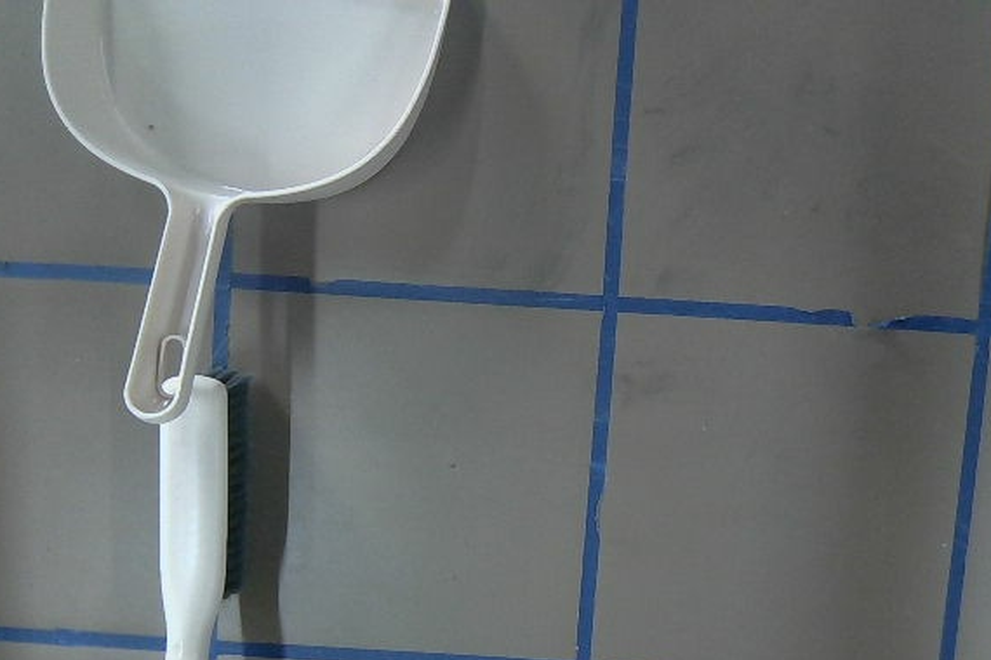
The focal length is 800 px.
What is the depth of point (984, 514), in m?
0.52
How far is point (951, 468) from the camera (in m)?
0.51
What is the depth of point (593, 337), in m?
0.51
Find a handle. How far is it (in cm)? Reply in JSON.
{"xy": [176, 320], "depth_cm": 43.1}
